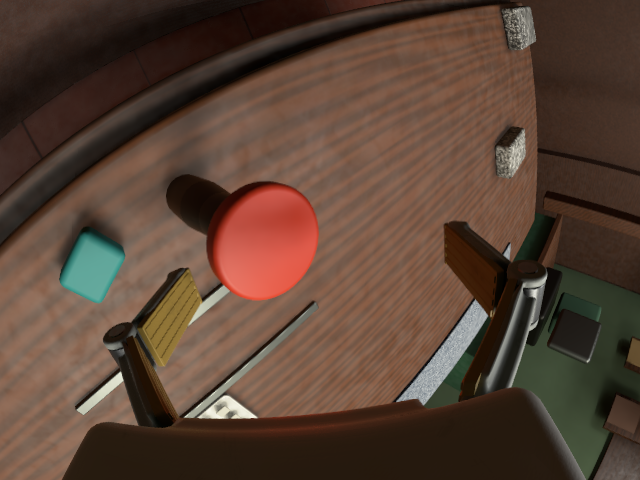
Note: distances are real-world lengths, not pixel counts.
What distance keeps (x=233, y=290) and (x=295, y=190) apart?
0.06 meters

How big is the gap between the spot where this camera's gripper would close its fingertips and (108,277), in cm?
20.2

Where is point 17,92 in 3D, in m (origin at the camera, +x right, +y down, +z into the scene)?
(-0.955, -0.466, 0.587)

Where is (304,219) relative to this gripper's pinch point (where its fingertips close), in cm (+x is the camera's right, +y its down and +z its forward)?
(-0.7, -2.6, 0.8)

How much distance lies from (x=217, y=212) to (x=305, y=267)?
6.4 cm

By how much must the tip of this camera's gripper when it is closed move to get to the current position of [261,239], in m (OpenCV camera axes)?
(-0.029, -0.014, -0.007)

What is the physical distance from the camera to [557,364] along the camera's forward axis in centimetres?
225.8

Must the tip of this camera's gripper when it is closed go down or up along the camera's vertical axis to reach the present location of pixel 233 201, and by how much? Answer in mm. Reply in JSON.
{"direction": "up", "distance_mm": 33}

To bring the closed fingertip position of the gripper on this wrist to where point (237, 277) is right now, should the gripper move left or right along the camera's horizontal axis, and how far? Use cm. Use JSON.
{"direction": "left", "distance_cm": 4.1}

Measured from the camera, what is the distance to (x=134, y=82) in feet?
2.80

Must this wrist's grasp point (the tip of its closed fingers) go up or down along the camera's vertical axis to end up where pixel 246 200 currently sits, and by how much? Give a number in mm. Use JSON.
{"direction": "up", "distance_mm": 34}

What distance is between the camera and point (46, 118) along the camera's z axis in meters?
0.69

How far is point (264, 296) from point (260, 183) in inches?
2.51

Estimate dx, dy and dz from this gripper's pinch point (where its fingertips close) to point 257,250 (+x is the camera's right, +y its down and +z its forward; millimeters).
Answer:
(-31, -8, -6)

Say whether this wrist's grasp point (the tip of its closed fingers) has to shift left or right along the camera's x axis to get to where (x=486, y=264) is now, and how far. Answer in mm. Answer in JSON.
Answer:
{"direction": "right", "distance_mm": 71}

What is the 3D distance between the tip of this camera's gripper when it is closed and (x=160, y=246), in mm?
203

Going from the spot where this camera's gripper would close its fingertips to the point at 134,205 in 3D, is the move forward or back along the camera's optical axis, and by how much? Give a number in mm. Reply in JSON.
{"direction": "forward", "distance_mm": 95}

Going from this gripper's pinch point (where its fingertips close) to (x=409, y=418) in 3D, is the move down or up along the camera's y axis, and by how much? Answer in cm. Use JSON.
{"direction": "down", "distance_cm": 1.6}

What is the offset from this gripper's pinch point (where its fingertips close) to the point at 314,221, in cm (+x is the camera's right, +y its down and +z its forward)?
(-0.1, -2.5, 1.3)

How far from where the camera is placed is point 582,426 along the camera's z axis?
170.7cm
